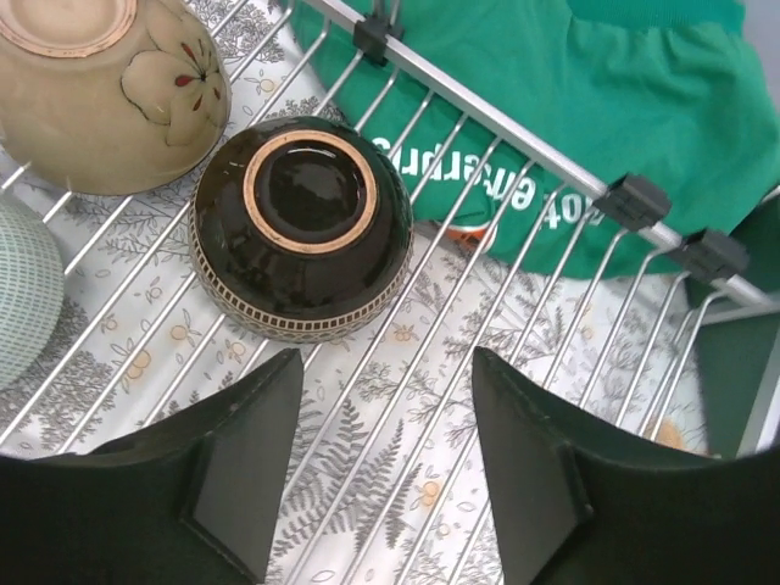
[request] The gripper must shift which way to line up with the tan stoneware bowl at (115, 88), left or right?
[reply] left
[request] How far are the fingers' ends from the white ceramic bowl at (31, 261)?
[reply] 16.5 cm
[request] my fingertips and the black patterned bowl at (301, 210), less than 5 cm apart?
[reply] no
[request] From the tips of the fingers, how far forward along the approach axis is the fern-print table cover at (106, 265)?
[reply] 10.4 cm
[request] Is the gripper more to the left than the fern-print table cover is?
[reply] no
[request] How far is it, along the gripper's heading, from the fingertips to the tan stoneware bowl at (115, 88)?
[reply] 10.2 cm
